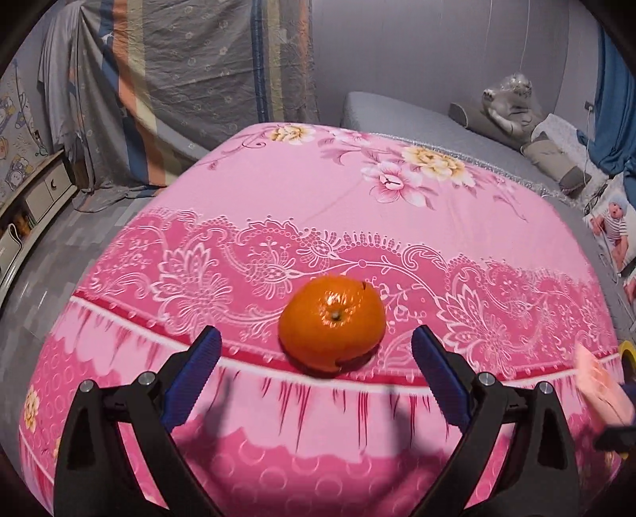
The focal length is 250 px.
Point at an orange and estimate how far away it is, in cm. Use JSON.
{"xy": [332, 322], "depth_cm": 13.0}
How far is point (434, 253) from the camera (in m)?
0.211
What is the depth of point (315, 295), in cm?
13.9
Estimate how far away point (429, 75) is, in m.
1.228
